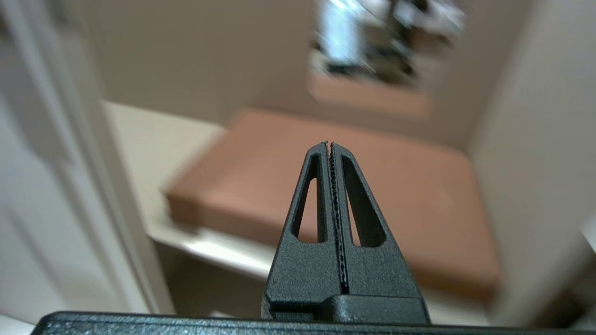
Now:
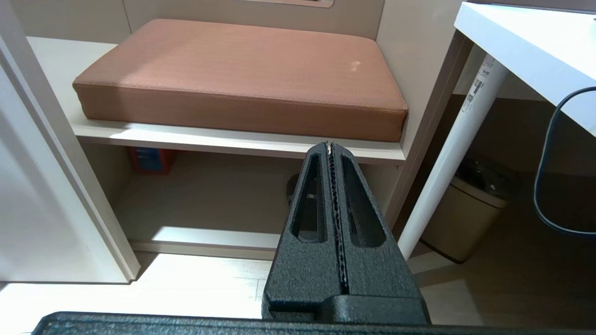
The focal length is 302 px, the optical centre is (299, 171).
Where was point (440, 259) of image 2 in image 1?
out of view
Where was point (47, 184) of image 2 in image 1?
[121, 286]
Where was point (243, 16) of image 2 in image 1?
[332, 116]
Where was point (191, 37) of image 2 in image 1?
[277, 140]
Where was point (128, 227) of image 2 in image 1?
[185, 306]
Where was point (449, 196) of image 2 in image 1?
out of view
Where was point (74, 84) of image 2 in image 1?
[164, 192]
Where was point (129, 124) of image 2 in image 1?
[203, 233]
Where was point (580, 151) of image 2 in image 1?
out of view
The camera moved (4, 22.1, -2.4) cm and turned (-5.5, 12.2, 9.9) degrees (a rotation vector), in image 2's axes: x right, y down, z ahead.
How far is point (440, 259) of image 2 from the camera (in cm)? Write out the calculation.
Same point in image 1: out of view, so can't triangulate
Depth by eye ≈ 92.9 cm
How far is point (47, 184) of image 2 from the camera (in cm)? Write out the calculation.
Same point in image 1: (121, 286)
Lens distortion: small
Without the rotation = (121, 286) rotated by (5.5, -12.2, -9.9) degrees = (55, 307)
Disparity in y = 307 - 184 = 123 px
Pixels from centre = 307 - 171 = 136 px
Depth = (focal length * move down - pixels from centre * move ahead) / disparity = (302 * 22.1 - 136 * (-2.4)) / 123 = (6674.2 - (-326.4)) / 123 = 7000.6 / 123 = 56.9 cm
